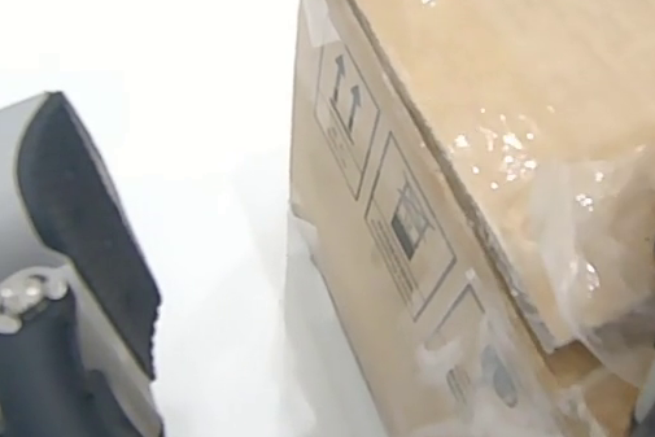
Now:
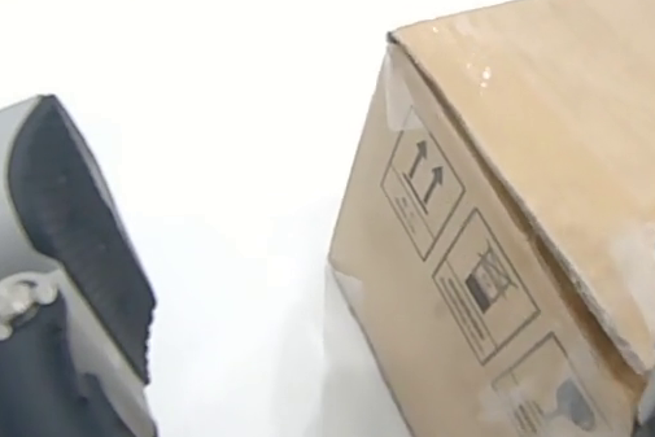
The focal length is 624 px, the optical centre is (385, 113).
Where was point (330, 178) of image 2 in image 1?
hidden
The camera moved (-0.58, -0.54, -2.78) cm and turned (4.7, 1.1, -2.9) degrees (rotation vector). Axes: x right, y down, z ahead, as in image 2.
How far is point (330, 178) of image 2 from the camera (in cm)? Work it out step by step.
Match in image 1: hidden, so can't triangulate
Estimated depth ≈ 34.7 cm
